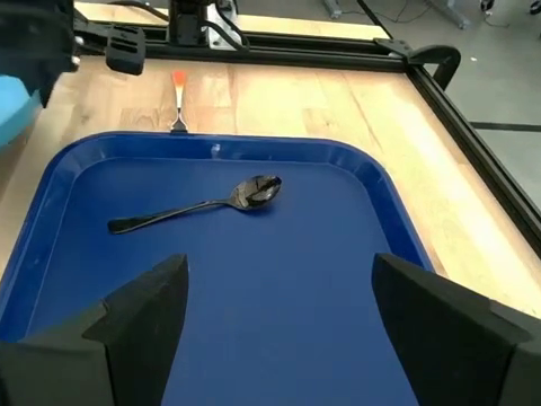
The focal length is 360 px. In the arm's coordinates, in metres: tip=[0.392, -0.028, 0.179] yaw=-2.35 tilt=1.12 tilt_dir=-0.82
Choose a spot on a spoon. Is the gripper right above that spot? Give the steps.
Spoon: at (256, 192)
Going straight down, the gripper lands: below the image
Offset right in the image ≈ 0.018 m
Offset up in the image ≈ 0.203 m
Image right, in the arm's axes = (cos(yaw), sin(yaw)) = (cos(-2.35), sin(-2.35)) = (-0.703, -0.711)
Image up, in the arm's axes = (-sin(yaw), cos(yaw)) = (0.711, -0.703)
Move = offset right · image right + offset up · image up = 0.018 · (-0.703, -0.711) + 0.203 · (0.711, -0.703) = (0.132, -0.156) m
New position = tip + move = (0.392, -0.028) + (0.132, -0.156) = (0.524, -0.184) m
Distance to move = √(0.132² + (-0.156)²) = 0.204 m
Lined up (within 0.02 m)? 0.204 ≥ 0.02, so no
